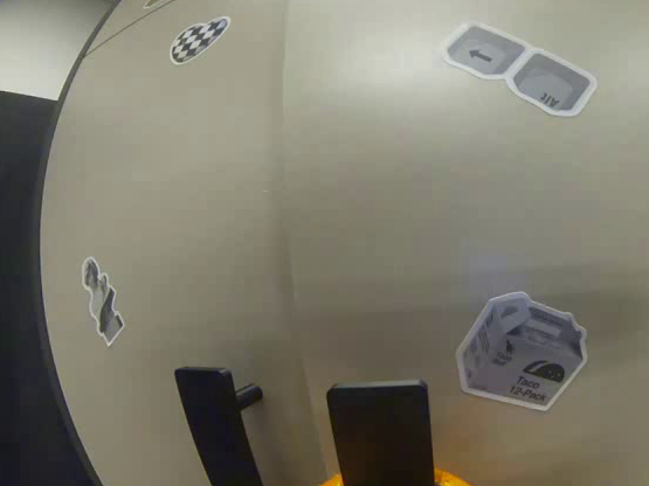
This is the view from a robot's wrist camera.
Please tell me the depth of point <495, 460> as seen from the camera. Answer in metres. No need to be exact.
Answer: Roughly 0.11 m.
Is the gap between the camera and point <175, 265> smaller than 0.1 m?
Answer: Nope.
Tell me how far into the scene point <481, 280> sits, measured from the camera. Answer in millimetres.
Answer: Looks like 122 mm.
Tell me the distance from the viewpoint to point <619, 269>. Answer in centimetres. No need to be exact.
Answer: Roughly 10 cm.
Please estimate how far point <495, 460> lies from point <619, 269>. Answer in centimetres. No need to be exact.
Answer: The distance is about 10 cm.
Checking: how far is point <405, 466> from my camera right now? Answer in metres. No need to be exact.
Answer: Estimated at 0.09 m.
